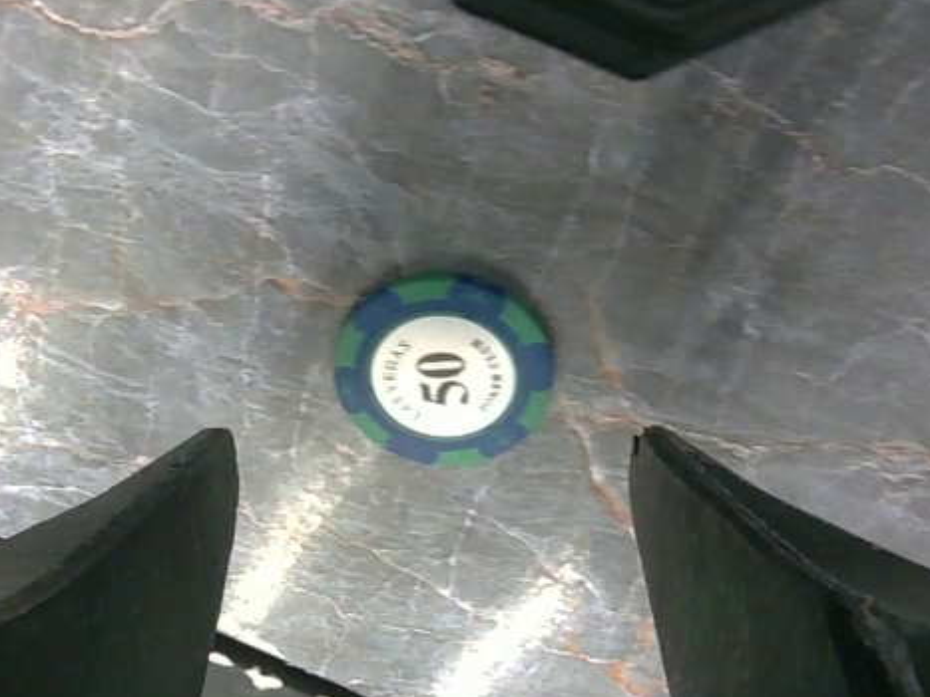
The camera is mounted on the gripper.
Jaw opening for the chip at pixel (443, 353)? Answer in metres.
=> I'd say 0.04m.
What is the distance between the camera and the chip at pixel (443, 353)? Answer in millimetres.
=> It's about 154mm away.
